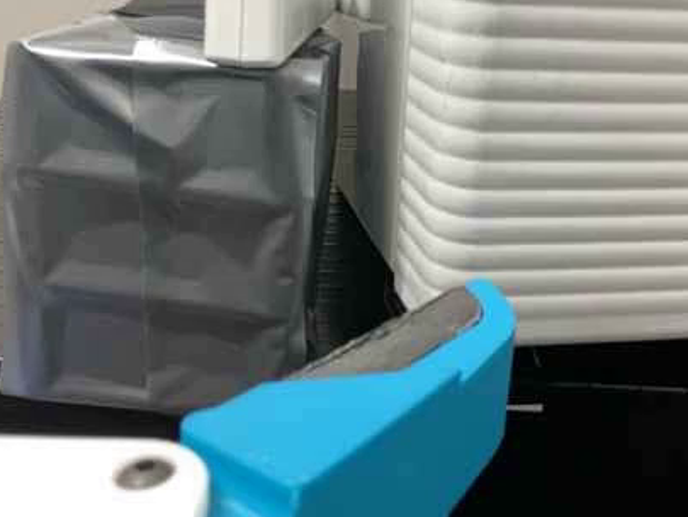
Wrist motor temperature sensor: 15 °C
Operator: How far from point (576, 153) is the spot located at (157, 221) (mm)?
Robot: 120
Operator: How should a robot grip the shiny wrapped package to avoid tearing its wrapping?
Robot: Gently, with light pressure
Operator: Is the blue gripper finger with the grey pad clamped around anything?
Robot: No, the blue finger doesn't appear to be clamped around anything.
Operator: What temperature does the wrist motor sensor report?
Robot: 15 °C
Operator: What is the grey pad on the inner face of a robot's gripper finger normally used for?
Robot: It helps the finger grip objects without them slipping.
